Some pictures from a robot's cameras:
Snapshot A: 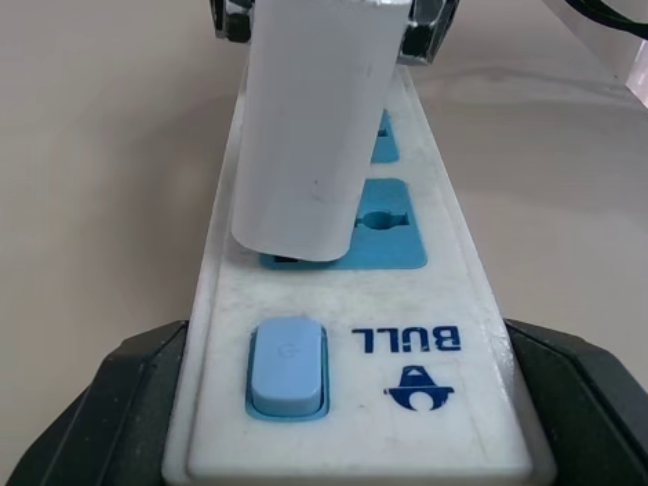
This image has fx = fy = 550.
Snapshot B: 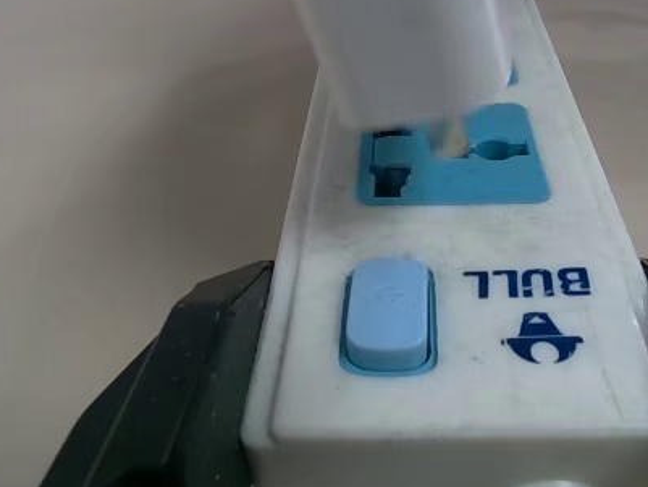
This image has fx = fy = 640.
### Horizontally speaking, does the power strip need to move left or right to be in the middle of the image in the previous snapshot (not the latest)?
Left.

